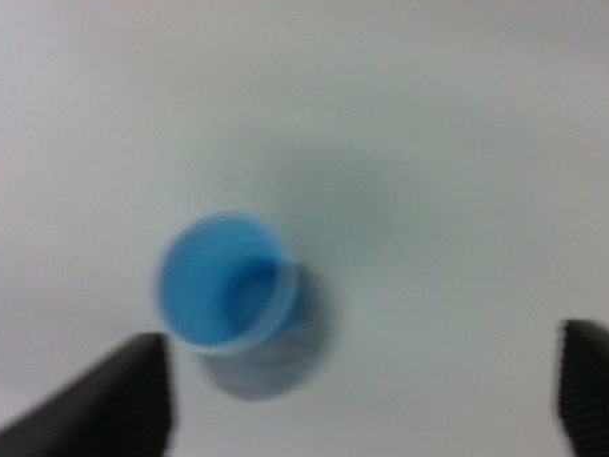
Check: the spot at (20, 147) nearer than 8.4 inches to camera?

nope

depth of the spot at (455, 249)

369 millimetres

